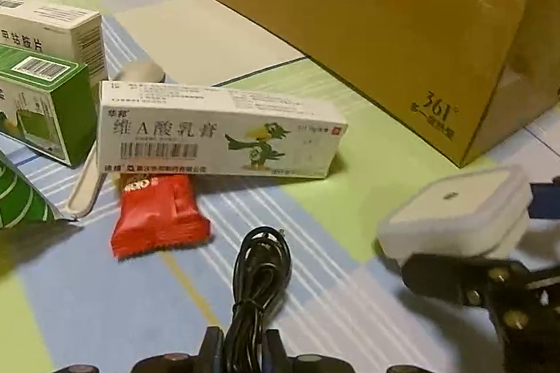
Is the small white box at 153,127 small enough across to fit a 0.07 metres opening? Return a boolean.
true
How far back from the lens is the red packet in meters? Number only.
0.201
